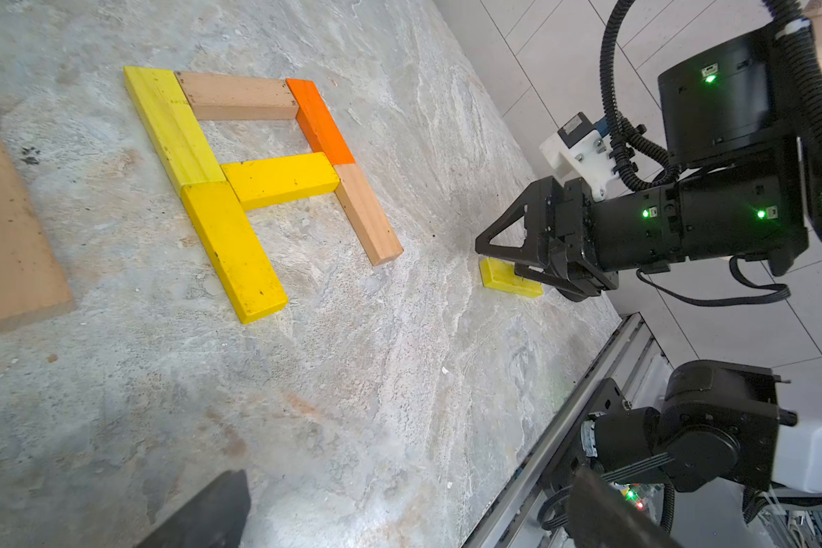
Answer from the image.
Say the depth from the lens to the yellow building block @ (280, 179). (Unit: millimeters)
260 millimeters
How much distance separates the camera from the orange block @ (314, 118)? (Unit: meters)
0.309 meters
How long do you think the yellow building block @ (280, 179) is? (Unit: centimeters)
8.5 centimeters
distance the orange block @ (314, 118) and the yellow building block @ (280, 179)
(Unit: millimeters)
83 millimeters
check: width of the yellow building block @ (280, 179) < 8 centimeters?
yes
